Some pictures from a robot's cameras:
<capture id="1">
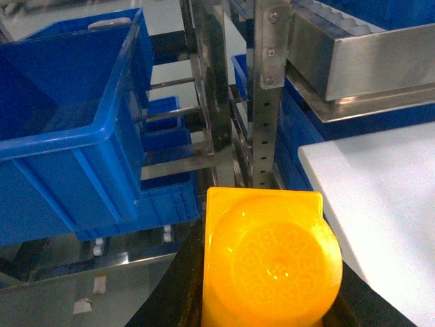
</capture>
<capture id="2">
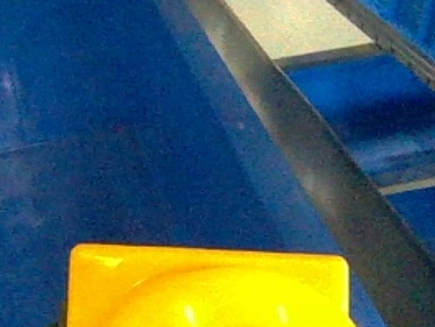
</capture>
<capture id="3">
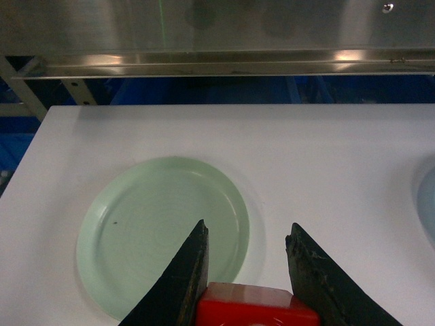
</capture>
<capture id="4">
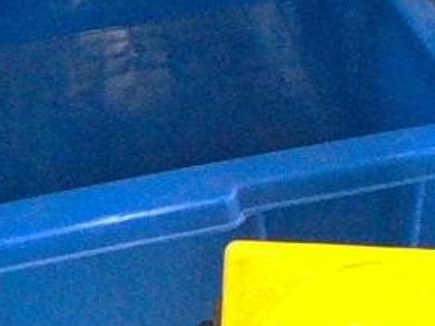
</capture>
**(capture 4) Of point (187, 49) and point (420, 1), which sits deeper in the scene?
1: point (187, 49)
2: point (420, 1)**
1

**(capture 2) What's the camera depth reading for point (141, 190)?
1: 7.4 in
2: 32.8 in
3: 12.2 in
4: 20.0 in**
4

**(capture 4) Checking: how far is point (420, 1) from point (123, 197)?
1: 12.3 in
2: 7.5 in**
2

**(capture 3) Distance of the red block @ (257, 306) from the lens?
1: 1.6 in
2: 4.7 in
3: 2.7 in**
3

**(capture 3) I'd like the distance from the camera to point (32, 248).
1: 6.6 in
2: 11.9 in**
2

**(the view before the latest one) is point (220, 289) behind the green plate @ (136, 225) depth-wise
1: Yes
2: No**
2

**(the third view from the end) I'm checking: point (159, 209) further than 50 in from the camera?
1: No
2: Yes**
1

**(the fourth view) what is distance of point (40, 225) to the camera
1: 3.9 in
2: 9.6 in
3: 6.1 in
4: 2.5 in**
2

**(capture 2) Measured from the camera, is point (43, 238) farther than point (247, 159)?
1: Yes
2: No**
1

